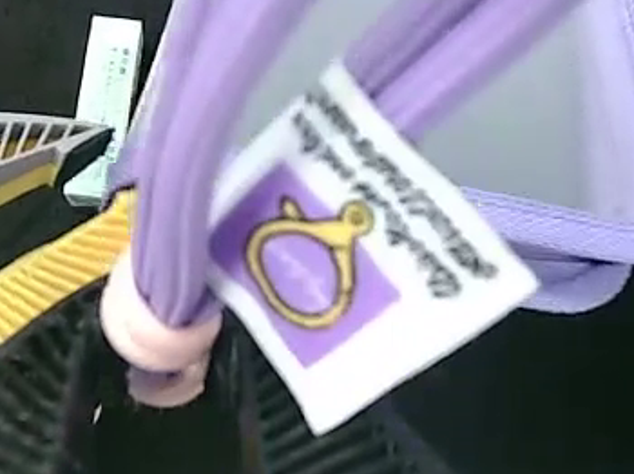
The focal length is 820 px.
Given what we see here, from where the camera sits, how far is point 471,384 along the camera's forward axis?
0.262 metres

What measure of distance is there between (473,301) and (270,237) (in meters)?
0.026

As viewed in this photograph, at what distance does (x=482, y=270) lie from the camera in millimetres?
86

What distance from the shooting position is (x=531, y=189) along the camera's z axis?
0.273 meters

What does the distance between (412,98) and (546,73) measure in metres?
0.207

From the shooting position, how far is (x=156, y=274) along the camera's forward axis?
106mm

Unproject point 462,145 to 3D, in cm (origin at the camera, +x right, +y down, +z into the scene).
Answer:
(4.6, -2.9, 27.1)

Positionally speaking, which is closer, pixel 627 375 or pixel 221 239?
pixel 221 239

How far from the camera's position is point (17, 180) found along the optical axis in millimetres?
185

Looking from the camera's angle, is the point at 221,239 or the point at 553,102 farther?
the point at 553,102

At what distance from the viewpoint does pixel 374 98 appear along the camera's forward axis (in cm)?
9.3

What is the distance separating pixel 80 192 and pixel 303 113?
6.64 inches

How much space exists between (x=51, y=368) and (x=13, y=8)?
197 millimetres

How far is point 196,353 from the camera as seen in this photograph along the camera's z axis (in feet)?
0.381

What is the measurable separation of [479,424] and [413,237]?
184 millimetres

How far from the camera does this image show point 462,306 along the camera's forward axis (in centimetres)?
8.7

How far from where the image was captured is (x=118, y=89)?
25.3cm

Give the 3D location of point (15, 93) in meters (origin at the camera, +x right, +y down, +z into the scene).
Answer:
(-0.099, -0.048, 0.260)

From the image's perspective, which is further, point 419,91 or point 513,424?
point 513,424

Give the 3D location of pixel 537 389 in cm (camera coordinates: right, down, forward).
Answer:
(6.6, 4.6, 26.4)
